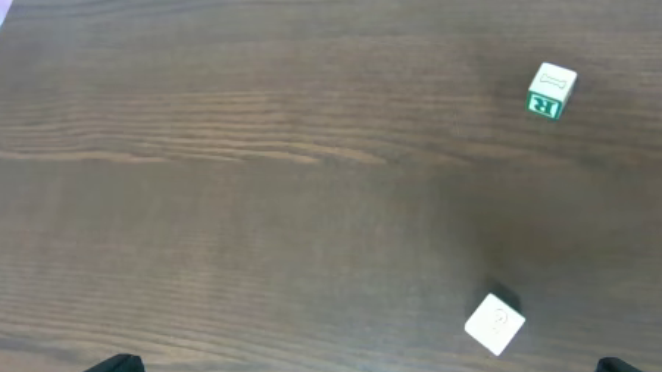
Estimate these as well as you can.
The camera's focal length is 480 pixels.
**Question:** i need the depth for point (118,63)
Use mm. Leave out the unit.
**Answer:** 560

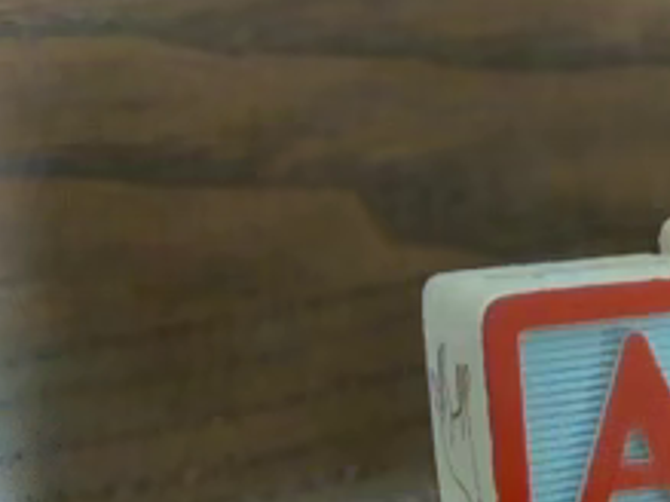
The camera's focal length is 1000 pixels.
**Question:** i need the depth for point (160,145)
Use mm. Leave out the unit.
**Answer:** 112

